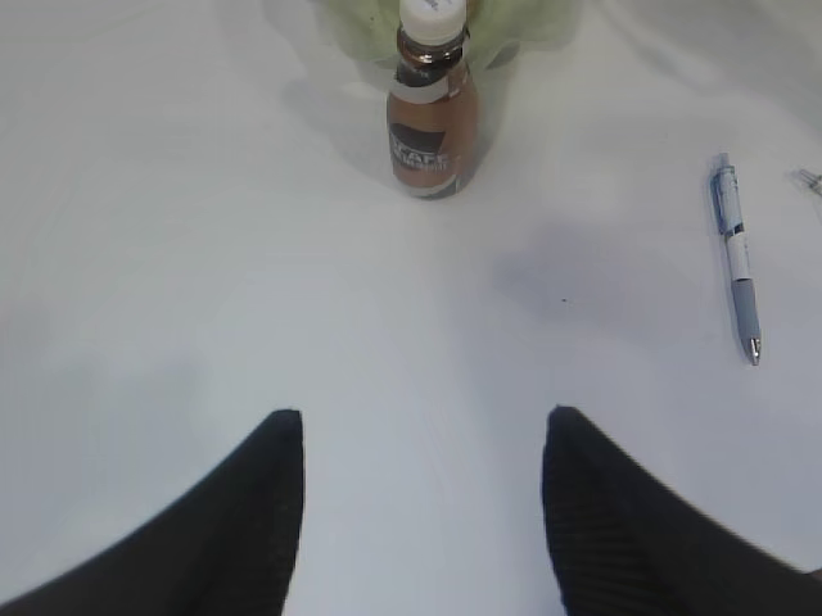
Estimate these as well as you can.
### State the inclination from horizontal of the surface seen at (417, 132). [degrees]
81°

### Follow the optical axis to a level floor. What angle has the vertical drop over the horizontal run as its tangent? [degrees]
73°

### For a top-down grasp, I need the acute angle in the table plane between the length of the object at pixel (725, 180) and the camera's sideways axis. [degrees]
90°

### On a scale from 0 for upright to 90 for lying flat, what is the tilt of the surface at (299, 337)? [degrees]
90°

